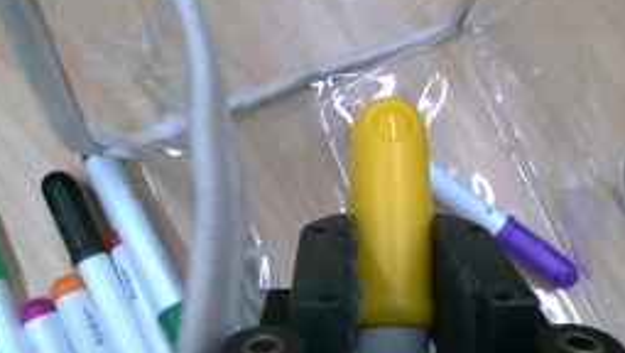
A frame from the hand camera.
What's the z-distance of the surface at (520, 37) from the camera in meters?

about 0.309m

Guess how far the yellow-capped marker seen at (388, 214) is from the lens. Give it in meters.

about 0.105m

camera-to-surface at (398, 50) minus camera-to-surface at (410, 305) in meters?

about 0.206m

